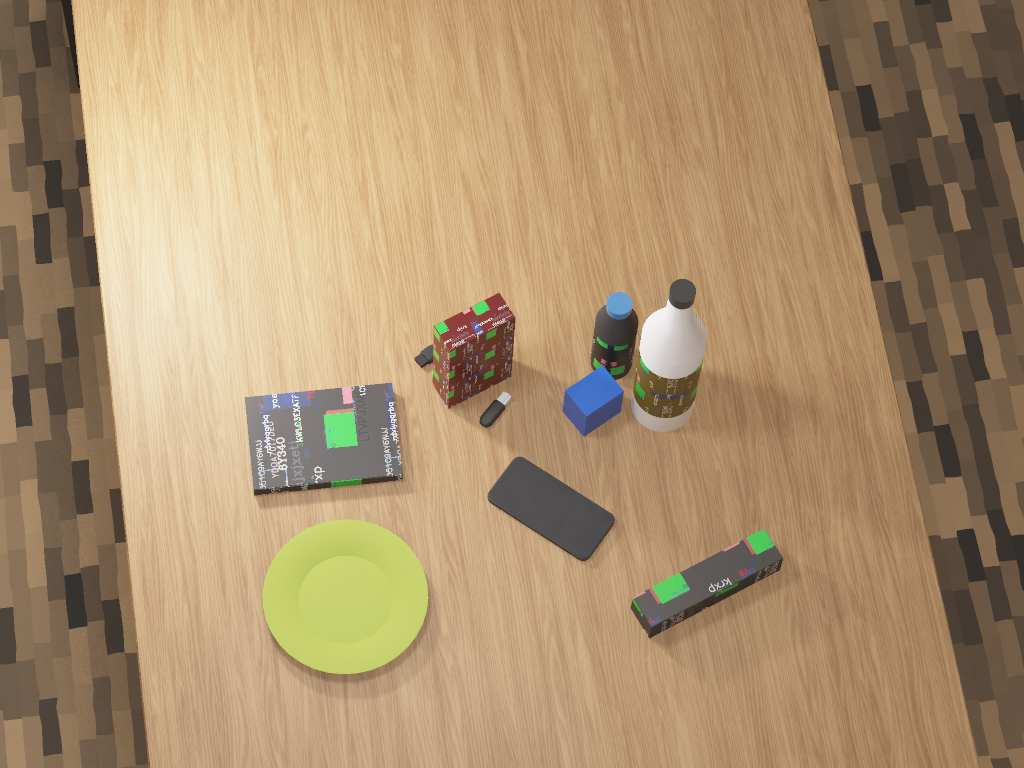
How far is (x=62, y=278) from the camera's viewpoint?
4.696 metres

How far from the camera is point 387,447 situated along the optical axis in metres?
3.537

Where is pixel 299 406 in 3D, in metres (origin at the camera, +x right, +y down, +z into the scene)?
(-0.256, 0.027, 3.556)

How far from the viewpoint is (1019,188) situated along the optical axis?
4822 millimetres

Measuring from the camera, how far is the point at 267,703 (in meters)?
3.412

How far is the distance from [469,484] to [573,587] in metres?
0.180

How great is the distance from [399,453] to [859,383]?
22.46 inches

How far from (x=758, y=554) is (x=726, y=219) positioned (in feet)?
1.537

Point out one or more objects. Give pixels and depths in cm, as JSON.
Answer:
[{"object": "plug", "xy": [425, 356], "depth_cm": 359.6}, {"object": "plate", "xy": [345, 596], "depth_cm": 346.7}]

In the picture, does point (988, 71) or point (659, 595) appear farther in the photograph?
point (988, 71)

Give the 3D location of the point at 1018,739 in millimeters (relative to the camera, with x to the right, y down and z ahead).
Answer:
(757, 531, 4419)

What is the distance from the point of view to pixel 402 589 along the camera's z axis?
3468mm

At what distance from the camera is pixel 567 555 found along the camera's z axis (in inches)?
137.89

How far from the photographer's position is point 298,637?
11.273ft

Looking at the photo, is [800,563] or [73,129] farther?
[73,129]

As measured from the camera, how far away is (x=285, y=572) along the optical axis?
346.9cm

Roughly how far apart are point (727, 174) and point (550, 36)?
0.980 ft
